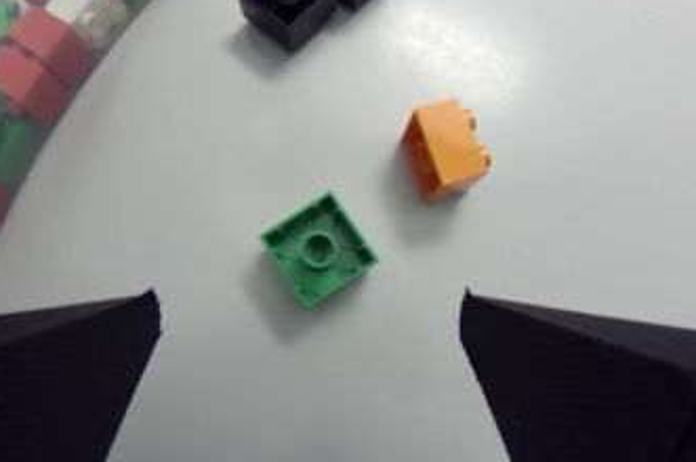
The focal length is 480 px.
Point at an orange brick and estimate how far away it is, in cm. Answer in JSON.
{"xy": [444, 148], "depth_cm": 16.8}
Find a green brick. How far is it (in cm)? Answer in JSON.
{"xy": [318, 248], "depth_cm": 17.8}
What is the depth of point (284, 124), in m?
0.21
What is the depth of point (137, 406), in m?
0.18
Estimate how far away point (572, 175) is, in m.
0.20
